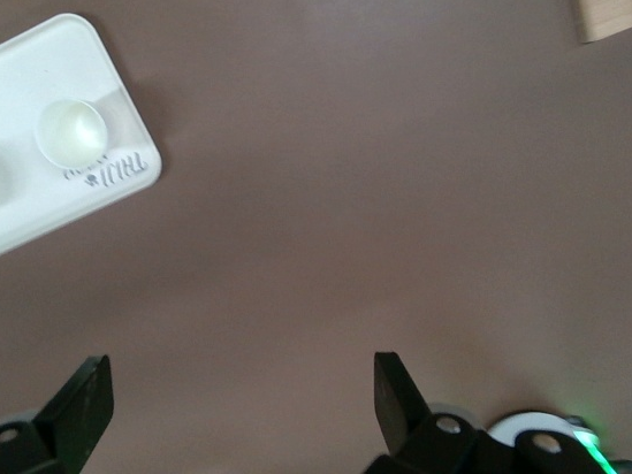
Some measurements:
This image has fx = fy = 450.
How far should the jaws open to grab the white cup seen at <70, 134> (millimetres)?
79
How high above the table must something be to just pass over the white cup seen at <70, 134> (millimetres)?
43
